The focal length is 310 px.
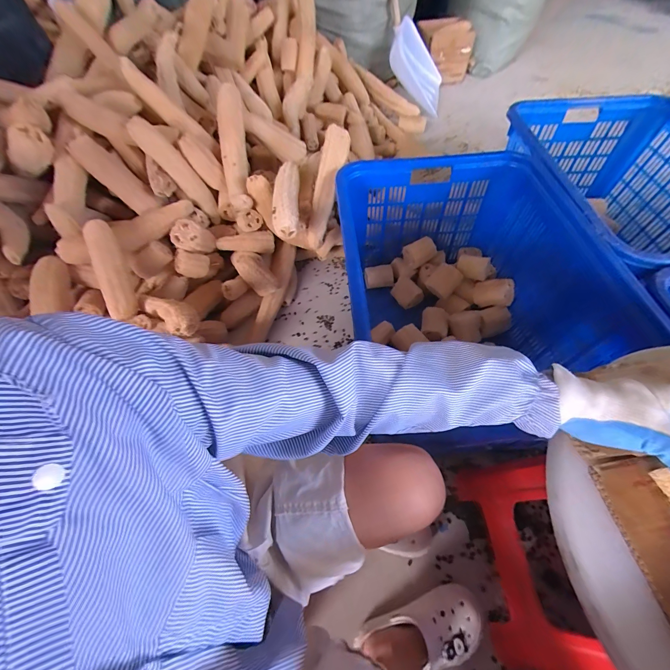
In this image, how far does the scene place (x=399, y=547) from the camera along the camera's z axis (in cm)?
68.0

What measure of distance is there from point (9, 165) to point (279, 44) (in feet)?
4.259

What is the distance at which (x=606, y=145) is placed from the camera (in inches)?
49.38

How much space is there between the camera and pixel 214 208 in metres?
1.077

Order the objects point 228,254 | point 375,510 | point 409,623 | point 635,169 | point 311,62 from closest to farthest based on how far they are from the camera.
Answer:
point 375,510, point 409,623, point 228,254, point 635,169, point 311,62

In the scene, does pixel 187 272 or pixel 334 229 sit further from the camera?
pixel 334 229

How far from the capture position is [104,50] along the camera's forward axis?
3.690 ft

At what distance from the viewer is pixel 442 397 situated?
0.996 feet

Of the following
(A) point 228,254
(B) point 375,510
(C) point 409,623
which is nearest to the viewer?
(B) point 375,510

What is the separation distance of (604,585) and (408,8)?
2868 millimetres

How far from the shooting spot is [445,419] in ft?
1.038

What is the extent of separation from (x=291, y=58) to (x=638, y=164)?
1604mm

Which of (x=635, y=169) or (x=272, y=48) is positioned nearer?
(x=635, y=169)

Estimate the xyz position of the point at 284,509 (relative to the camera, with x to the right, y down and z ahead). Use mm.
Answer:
(-55, 192, 343)

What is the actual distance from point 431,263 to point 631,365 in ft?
2.476

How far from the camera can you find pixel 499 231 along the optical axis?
1083 millimetres

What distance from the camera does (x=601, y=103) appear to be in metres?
1.160

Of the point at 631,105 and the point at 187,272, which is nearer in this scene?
the point at 187,272

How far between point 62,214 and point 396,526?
3.706 ft

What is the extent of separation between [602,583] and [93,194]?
148.3 cm

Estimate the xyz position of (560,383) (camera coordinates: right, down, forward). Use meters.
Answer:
(0.217, 0.046, 0.300)

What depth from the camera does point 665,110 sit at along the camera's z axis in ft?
3.632

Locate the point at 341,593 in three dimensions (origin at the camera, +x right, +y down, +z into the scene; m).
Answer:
(0.013, 0.548, 0.663)
